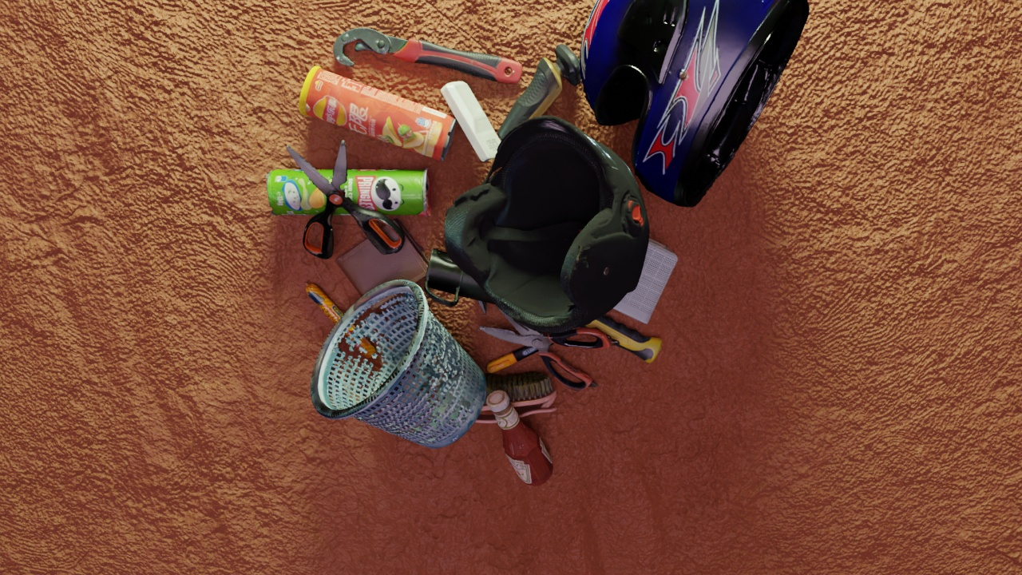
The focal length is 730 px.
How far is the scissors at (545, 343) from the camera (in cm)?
115.2
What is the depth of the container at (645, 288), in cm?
110.1
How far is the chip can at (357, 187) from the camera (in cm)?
108.6
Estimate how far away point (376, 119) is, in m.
1.016
